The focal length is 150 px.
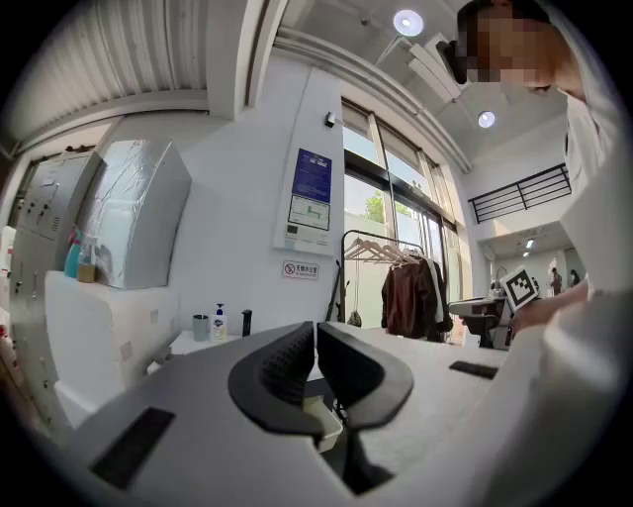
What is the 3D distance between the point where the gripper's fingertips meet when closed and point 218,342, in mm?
808

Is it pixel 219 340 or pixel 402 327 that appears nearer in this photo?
pixel 219 340

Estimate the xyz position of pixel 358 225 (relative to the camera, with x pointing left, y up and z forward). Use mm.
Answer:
(-511, 313, 1740)

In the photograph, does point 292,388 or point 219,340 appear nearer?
point 292,388

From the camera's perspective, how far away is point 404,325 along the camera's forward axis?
1.15m

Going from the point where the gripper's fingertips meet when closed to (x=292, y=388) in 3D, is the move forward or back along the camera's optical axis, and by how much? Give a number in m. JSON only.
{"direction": "back", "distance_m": 0.040}

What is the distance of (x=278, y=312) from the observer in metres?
0.88

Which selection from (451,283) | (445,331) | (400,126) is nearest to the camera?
(445,331)

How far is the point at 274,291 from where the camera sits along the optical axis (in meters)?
0.90

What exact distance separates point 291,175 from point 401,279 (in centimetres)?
134.6

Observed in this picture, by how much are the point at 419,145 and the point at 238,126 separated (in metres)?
4.90

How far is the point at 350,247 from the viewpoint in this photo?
3.871 ft

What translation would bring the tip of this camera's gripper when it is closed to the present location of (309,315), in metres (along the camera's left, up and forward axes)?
(0.054, -0.378, 0.845)

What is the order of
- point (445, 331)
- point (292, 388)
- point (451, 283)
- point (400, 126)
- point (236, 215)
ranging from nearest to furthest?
point (292, 388)
point (236, 215)
point (445, 331)
point (451, 283)
point (400, 126)

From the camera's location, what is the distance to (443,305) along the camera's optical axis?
101.0 centimetres

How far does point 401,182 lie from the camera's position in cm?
217.6

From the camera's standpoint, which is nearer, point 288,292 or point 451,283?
point 288,292

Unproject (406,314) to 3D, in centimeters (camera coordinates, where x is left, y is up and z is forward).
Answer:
(-80.9, -56.3, 115.0)

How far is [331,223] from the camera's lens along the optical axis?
1106 millimetres

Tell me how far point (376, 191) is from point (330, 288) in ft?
5.68

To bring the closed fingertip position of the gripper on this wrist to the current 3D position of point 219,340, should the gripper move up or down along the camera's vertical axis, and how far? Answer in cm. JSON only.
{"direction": "down", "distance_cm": 39.3}

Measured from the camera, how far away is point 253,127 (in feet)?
3.34

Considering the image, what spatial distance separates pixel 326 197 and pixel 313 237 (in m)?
0.36

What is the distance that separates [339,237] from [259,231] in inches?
22.62

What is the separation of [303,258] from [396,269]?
0.99 meters

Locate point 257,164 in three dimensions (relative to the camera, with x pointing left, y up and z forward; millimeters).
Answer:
(435, 645, 982)

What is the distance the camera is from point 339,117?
148.4cm
